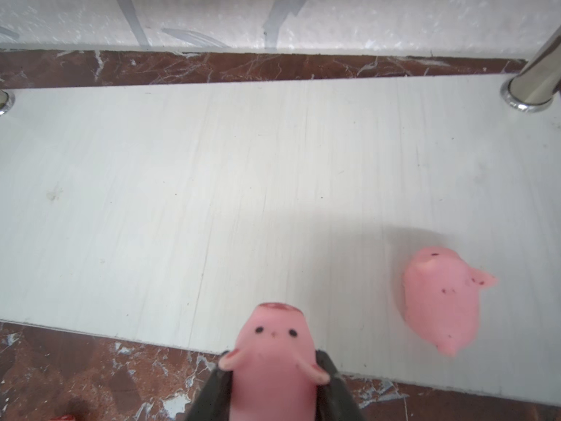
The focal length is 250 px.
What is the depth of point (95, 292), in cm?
16.5
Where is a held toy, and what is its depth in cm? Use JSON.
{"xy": [273, 361], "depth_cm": 7.8}
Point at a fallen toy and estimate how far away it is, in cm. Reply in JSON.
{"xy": [441, 296], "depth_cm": 11.5}
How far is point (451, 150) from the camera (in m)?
0.168
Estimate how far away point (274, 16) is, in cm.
31.6
